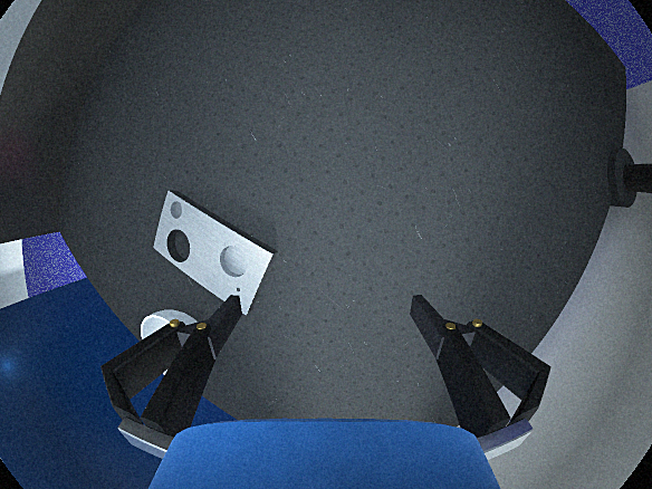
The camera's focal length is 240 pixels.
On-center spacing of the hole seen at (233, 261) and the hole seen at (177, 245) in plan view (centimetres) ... 8.5
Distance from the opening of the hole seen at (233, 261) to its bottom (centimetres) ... 1.0
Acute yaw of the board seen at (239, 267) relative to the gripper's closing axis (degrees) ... 27
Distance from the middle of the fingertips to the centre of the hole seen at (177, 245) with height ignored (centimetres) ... 20.4
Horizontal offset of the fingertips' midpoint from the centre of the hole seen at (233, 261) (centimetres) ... 12.1
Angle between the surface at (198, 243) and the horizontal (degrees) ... 0
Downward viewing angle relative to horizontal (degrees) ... 76
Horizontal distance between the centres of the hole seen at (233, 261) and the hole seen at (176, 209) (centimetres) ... 10.1
